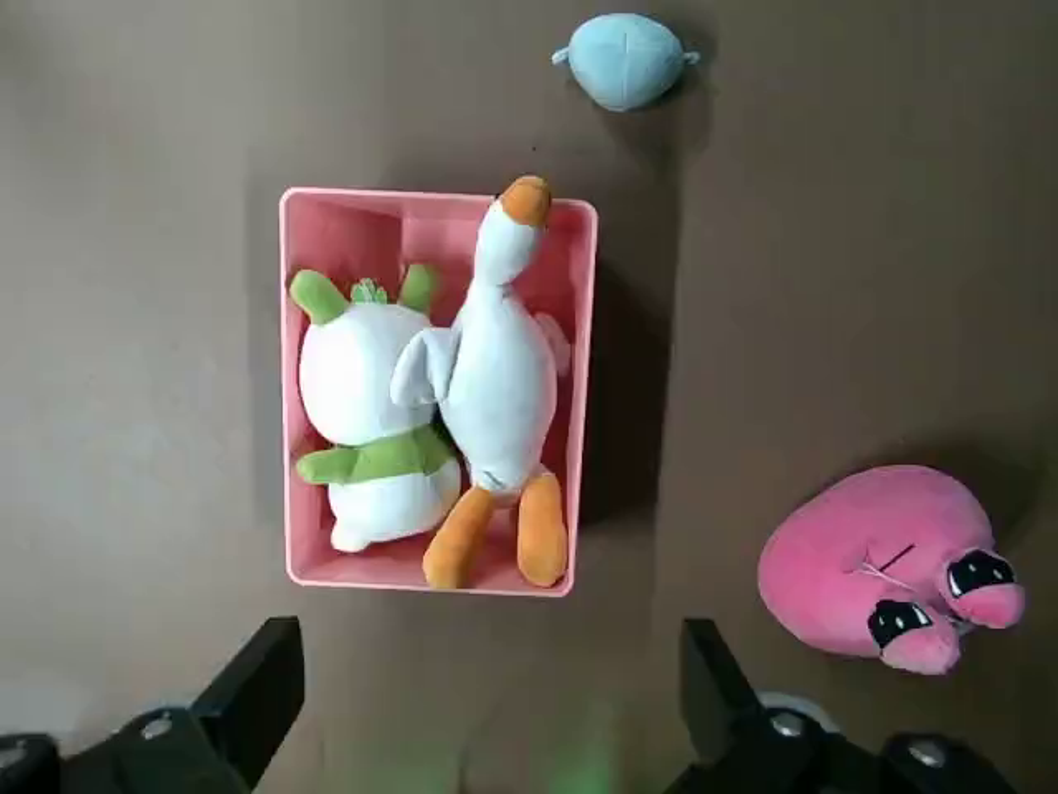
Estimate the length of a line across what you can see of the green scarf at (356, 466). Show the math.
Physical span: about 12.0 cm
Opposite edges: (302, 479), (447, 445)
Apparent span = sqrt((447 - 302)^2 + (479 - 445)^2) = 149 px
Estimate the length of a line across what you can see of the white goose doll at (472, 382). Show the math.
Physical span: about 13.5 cm
Opposite edges: (392, 382), (556, 382)
Apparent span = 556 - 392 = 164 px
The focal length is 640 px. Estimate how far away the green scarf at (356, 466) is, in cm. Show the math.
Depth = focal length * physical span / apparent span = 640 * 12.0 / 149 = 51.5 cm
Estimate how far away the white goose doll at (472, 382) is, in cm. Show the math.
Depth = focal length * physical span / apparent span = 640 * 13.5 / 164 = 52.7 cm
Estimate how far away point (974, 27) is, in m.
0.541
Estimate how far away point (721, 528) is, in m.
0.626
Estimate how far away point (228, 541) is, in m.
0.637
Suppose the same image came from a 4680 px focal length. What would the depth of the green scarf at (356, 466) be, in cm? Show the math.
Depth = focal length * physical span / apparent span = 4680 * 12.0 / 149 = 376.9 cm
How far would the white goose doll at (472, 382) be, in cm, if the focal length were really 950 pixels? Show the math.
Depth = focal length * physical span / apparent span = 950 * 13.5 / 164 = 78.2 cm
